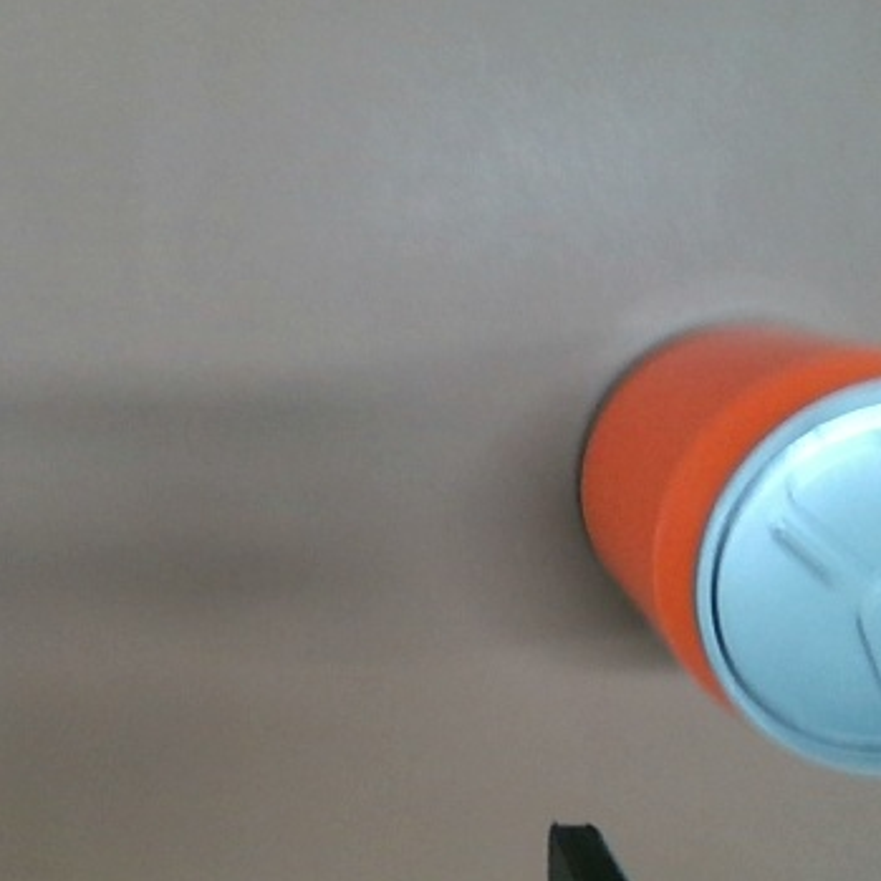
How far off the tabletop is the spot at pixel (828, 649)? about 0.200 m
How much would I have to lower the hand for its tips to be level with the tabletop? about 0.432 m
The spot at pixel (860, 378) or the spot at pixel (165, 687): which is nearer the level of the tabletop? the spot at pixel (165, 687)
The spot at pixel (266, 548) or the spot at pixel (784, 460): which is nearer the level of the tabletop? the spot at pixel (266, 548)
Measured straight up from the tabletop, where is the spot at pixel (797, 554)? about 0.200 m
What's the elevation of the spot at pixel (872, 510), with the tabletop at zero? about 0.200 m
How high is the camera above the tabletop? about 0.577 m
